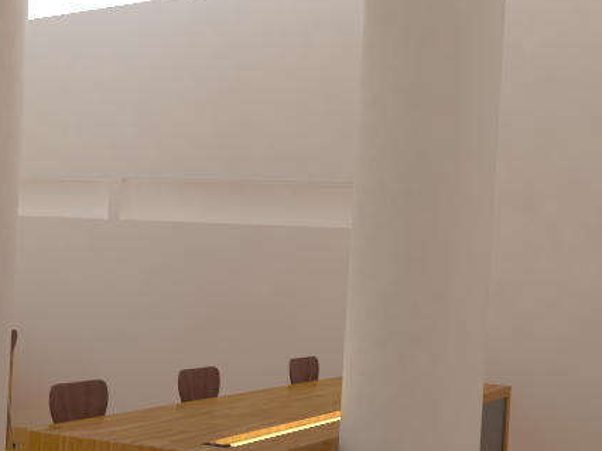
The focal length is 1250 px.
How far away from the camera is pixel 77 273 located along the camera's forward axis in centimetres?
788

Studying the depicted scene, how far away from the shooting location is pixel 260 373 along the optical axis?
7385 millimetres

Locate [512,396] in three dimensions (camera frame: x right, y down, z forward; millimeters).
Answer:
(1123, 918, 6848)

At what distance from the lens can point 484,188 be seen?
12.5ft

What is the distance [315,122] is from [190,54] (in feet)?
3.08

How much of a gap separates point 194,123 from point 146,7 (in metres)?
0.81

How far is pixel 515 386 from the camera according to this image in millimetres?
6849

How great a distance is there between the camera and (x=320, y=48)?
7359mm

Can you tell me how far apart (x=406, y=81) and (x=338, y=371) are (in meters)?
3.67

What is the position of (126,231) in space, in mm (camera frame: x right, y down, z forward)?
(-1088, 34, 7768)

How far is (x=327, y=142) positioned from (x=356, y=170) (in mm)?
3414

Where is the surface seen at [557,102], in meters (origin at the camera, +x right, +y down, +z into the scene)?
(1.34, -0.65, 6.85)

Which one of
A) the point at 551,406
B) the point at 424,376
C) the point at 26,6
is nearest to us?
the point at 424,376

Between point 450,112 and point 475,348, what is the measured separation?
705 mm

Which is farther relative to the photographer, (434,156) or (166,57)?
(166,57)

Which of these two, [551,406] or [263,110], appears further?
[263,110]

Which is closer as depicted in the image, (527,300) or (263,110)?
(527,300)

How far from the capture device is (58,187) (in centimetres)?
822

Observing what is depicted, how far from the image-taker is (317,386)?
5.67 metres

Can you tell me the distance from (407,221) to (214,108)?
399cm

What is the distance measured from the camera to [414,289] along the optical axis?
373 centimetres

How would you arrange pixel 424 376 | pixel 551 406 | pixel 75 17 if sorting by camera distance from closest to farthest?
pixel 424 376
pixel 551 406
pixel 75 17

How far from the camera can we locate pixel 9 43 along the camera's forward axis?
19.9 feet
